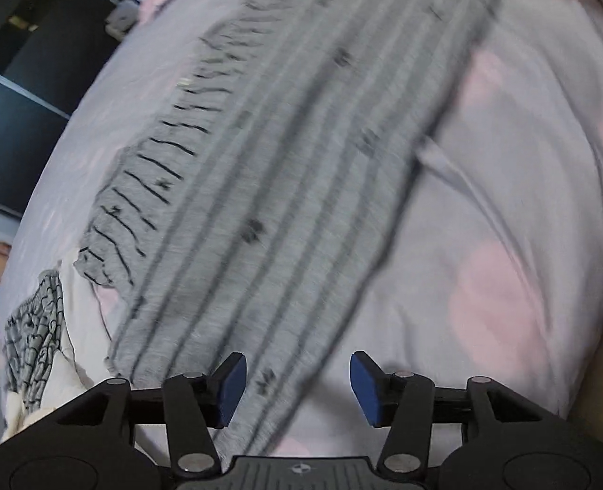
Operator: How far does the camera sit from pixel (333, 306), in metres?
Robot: Approx. 0.208 meters.
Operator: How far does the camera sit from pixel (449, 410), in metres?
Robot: Approx. 0.084 meters.
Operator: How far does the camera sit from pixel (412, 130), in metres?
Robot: Approx. 0.212 meters.
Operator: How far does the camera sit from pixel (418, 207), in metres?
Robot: Approx. 0.210 meters.
